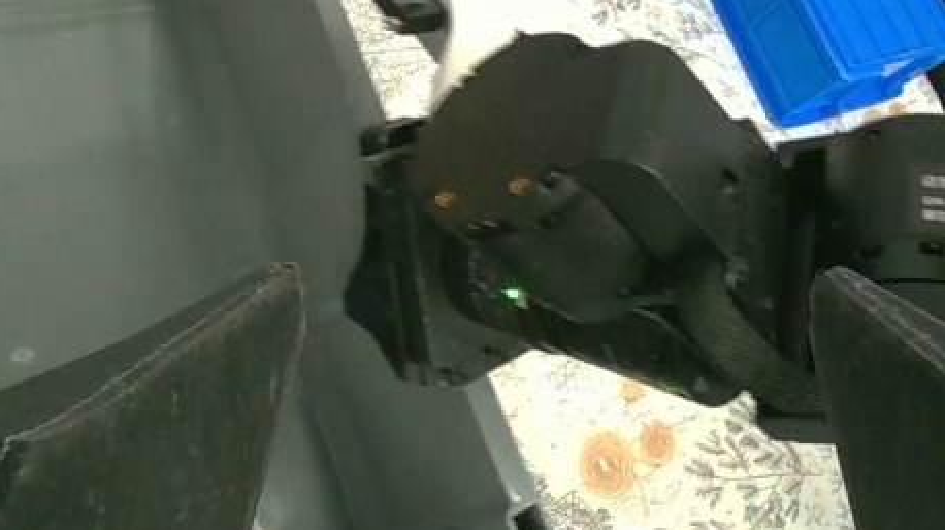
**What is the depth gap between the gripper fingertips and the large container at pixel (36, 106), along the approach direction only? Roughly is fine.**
About 9in.

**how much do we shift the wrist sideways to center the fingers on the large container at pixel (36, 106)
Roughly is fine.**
11in to the left.

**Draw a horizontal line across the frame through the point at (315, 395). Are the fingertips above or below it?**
Above.

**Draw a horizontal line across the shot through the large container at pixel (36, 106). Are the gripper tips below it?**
Yes.

